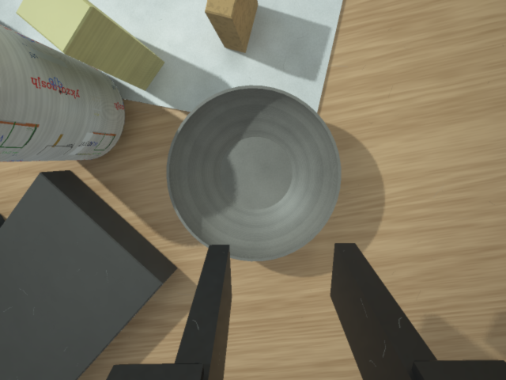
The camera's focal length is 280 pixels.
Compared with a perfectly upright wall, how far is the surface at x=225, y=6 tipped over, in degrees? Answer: 90
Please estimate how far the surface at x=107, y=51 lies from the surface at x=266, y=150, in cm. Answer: 11.7
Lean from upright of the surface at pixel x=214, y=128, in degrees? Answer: 51
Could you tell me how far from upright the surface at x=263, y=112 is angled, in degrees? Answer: 50
